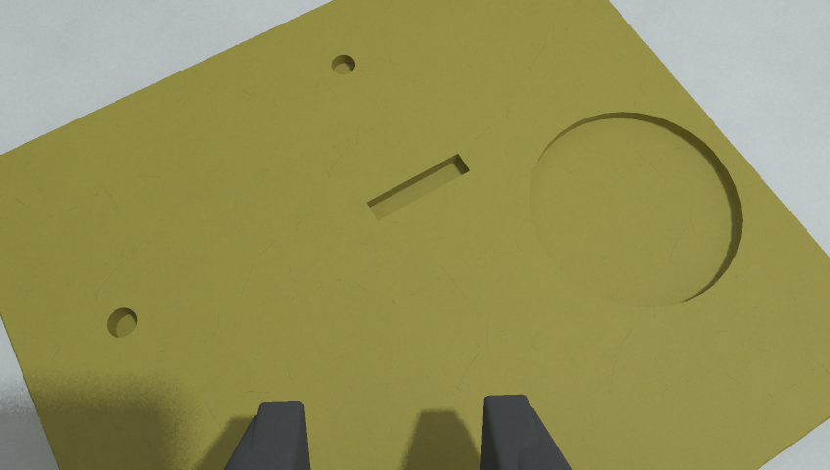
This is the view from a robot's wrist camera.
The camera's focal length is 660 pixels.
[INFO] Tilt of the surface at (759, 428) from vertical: 90°
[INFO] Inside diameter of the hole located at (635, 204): 5cm
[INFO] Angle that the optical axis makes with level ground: 69°
